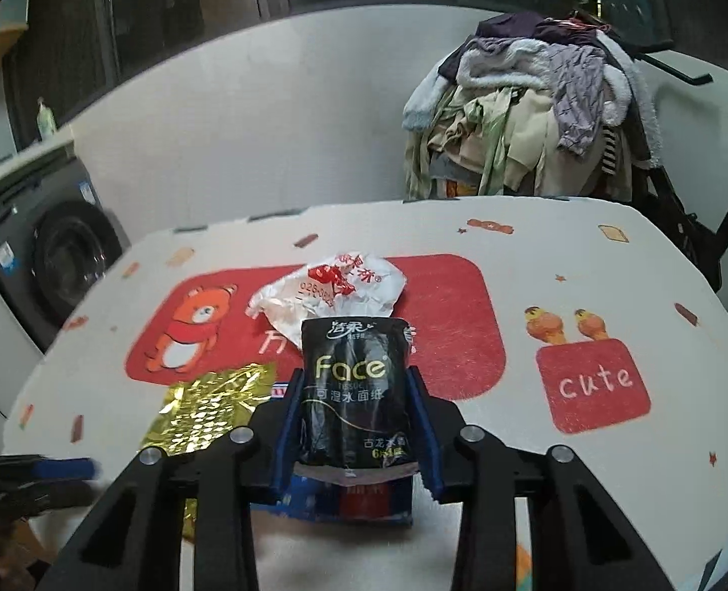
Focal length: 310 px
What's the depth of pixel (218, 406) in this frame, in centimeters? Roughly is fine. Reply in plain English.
Estimated at 18 centimeters.
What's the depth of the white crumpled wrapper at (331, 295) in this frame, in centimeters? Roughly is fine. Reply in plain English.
Estimated at 25 centimeters.
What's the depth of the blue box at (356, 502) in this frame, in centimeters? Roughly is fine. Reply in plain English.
Estimated at 12 centimeters.
